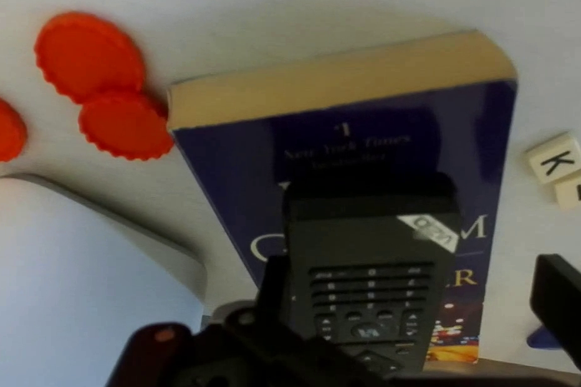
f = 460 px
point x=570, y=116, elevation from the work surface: 0.0cm
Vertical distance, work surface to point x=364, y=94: 2.6cm
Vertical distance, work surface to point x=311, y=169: 2.9cm
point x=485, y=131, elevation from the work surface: 2.9cm
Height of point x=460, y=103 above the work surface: 2.9cm
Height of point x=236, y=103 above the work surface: 2.0cm
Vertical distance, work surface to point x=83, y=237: 2.7cm
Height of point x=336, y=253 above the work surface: 5.2cm
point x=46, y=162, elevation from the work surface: 0.0cm
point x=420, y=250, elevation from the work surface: 5.1cm
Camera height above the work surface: 14.1cm
